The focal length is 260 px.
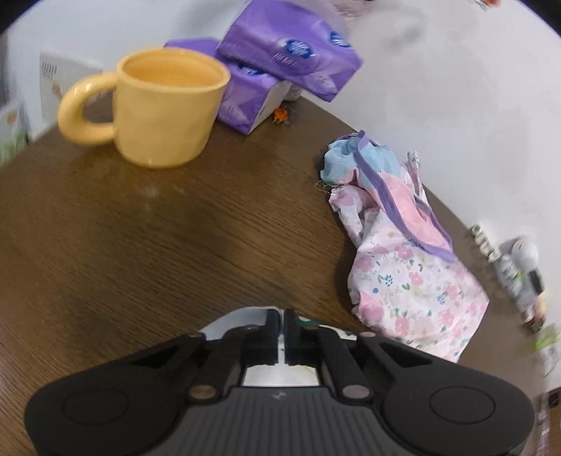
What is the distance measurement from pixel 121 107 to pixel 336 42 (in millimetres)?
210

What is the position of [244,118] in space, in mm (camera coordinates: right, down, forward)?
(-37, -141, 244)

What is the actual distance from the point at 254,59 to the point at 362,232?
19.8 cm

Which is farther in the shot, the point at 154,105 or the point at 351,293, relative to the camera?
the point at 351,293

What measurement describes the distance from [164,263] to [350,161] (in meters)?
0.206

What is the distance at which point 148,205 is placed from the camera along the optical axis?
0.178 meters

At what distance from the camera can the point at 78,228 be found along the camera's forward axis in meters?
0.142

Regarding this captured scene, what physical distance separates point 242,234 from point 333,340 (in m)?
0.131

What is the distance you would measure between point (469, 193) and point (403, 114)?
227 mm

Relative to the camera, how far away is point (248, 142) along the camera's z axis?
264mm

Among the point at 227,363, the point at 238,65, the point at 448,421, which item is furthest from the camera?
the point at 238,65

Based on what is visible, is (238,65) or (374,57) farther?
(374,57)

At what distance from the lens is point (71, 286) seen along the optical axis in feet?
0.410

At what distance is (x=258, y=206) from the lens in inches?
8.88

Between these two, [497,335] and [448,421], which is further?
[497,335]

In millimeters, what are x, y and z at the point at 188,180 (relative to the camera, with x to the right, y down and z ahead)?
(-78, -62, 205)

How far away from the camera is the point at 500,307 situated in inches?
16.03

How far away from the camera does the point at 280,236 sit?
22.0cm

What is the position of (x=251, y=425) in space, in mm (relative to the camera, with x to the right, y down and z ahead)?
(-6, 37, 48)

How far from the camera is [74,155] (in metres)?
0.162

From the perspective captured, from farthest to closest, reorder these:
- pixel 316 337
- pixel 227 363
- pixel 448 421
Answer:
1. pixel 316 337
2. pixel 227 363
3. pixel 448 421

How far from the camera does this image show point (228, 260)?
7.39 inches

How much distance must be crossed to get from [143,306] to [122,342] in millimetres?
27
